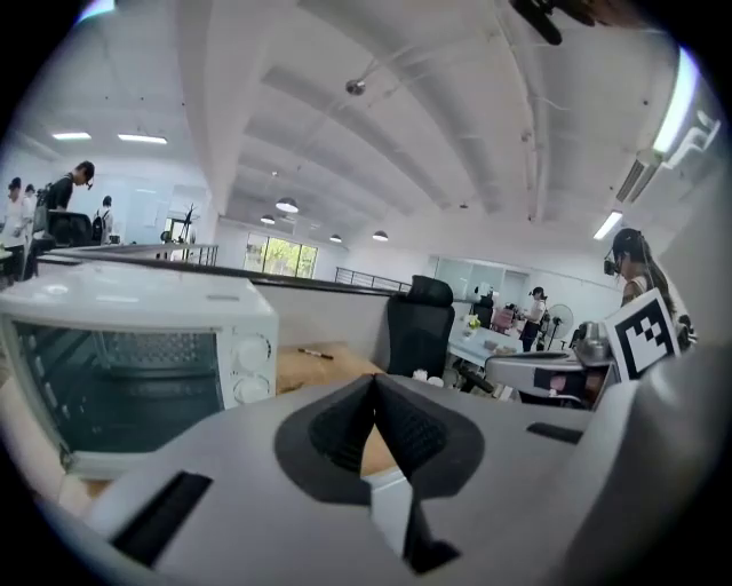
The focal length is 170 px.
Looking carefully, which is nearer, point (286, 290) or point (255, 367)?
point (255, 367)

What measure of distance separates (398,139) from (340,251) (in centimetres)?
383.7

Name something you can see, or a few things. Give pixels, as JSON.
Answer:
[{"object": "toaster oven", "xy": [120, 367]}]

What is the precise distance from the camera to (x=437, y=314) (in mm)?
1088

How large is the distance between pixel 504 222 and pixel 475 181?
167.6 centimetres

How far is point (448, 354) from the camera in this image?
1099mm

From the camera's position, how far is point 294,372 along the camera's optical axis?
48.6cm

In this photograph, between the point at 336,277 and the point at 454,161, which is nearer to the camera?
the point at 454,161

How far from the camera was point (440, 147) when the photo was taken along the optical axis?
99.53 inches

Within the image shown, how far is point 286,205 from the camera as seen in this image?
3.406 m

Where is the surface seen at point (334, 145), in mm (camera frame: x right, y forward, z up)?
(-748, 2982, 3075)

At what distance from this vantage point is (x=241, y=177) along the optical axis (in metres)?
3.695

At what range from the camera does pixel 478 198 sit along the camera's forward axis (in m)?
3.680

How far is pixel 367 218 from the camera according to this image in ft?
19.617

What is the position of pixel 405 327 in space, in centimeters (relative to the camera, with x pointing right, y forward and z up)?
(21.0, 99.1, -22.0)

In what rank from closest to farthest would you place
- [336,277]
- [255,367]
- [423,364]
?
[255,367], [423,364], [336,277]

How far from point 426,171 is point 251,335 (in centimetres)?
447.9

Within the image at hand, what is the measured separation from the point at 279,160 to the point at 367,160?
2.174 metres
